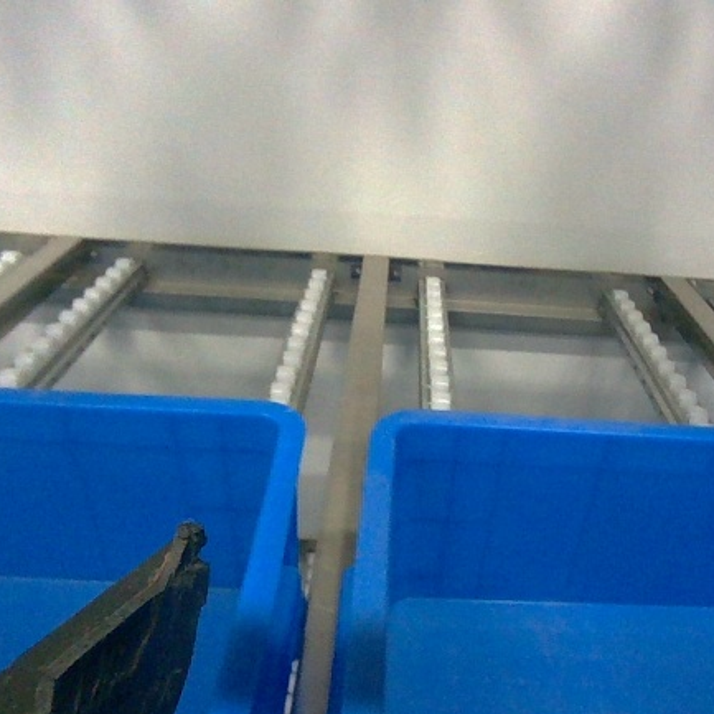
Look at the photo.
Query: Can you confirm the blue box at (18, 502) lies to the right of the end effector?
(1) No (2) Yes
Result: 1
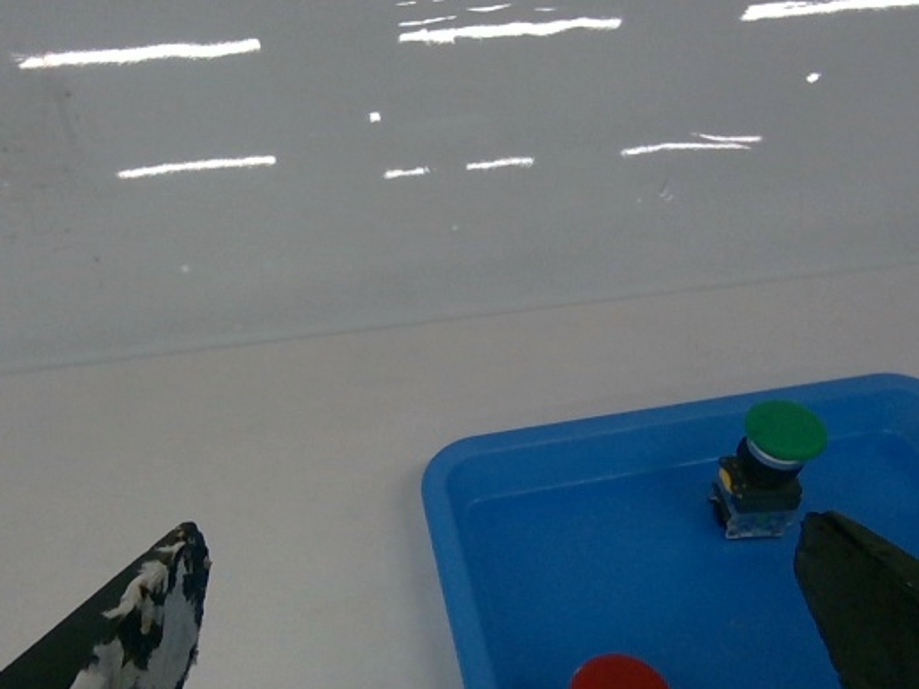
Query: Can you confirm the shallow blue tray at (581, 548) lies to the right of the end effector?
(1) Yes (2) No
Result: 1
